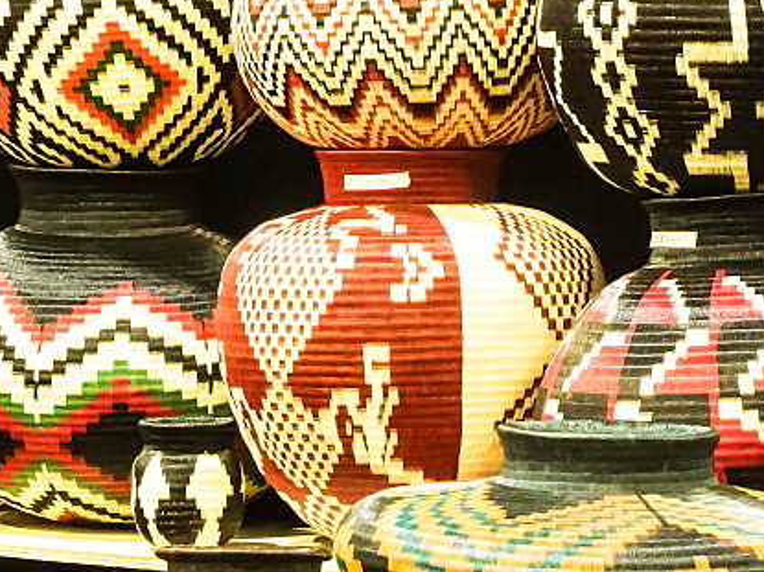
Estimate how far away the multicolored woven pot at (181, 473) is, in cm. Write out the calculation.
Endpoints: (187, 417), (187, 547)
Actual span ≈ 13.1 cm
Span in the image = 547 - 417 = 130 px
Focal length ≈ 2750 px
Depth = focal length · actual span / span in the image = 2750 · 13.1 / 130 = 277.1 cm
